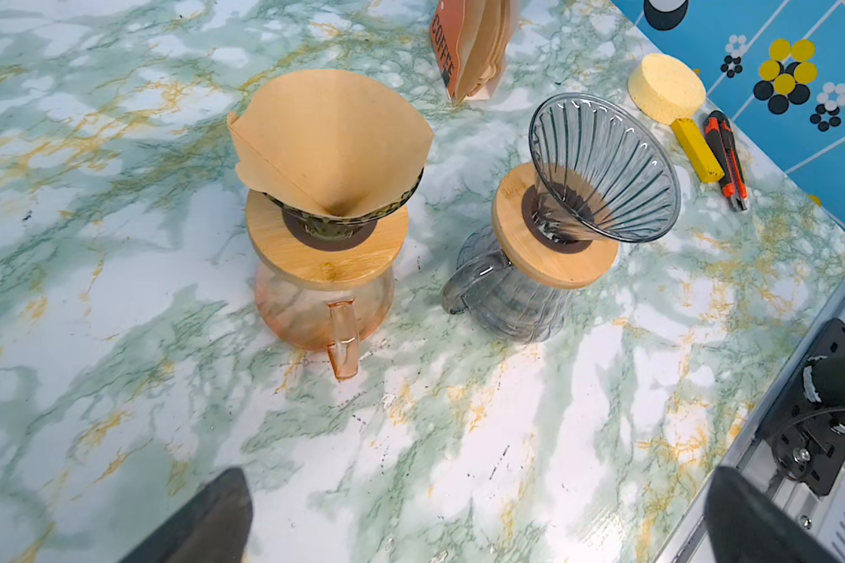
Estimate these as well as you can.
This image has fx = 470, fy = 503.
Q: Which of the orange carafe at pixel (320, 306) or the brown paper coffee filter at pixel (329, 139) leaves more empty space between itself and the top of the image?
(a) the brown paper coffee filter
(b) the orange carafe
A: (b) the orange carafe
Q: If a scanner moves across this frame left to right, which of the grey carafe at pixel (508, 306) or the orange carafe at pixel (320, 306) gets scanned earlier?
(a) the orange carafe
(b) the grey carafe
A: (a) the orange carafe
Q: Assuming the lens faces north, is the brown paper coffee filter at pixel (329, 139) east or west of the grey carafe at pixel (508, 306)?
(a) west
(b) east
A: (a) west
